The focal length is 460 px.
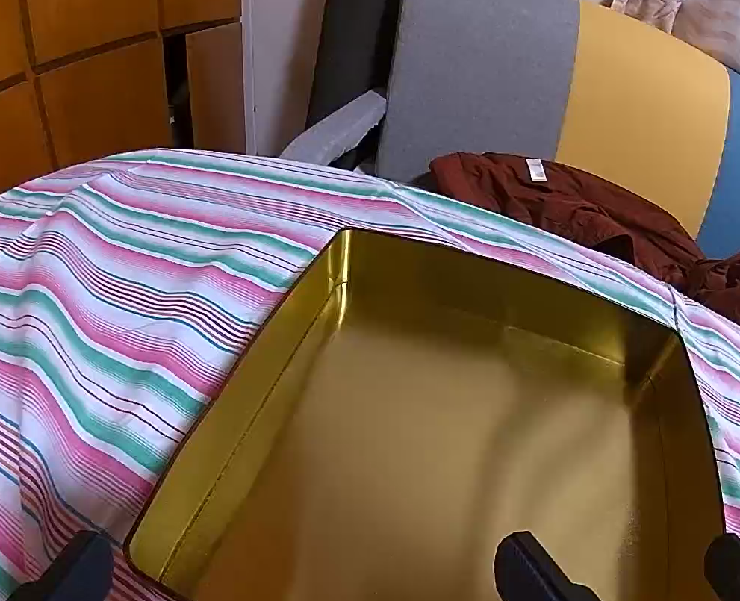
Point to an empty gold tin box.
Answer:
(418, 474)

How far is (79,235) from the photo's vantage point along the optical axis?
388 mm

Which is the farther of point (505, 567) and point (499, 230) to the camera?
point (499, 230)

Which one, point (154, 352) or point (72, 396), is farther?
point (154, 352)

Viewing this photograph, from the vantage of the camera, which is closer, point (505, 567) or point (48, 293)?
point (505, 567)

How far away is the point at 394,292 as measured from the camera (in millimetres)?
360

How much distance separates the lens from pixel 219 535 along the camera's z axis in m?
0.196

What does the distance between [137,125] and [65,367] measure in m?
0.831

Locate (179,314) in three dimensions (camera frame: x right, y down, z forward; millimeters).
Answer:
(-139, 7, 316)

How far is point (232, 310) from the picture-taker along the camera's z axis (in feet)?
1.075

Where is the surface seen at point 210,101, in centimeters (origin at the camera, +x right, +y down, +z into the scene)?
(-40.5, -56.8, 112.6)

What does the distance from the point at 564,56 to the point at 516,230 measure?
62.4 cm

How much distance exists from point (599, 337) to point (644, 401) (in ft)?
0.202

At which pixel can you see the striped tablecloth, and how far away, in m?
[66, 324], 0.288 m

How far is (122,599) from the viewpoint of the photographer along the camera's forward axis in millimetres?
155

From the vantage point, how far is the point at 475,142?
944 millimetres

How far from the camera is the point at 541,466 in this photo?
0.251 m

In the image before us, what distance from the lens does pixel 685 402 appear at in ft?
0.838

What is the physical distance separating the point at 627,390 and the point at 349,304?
0.228 meters
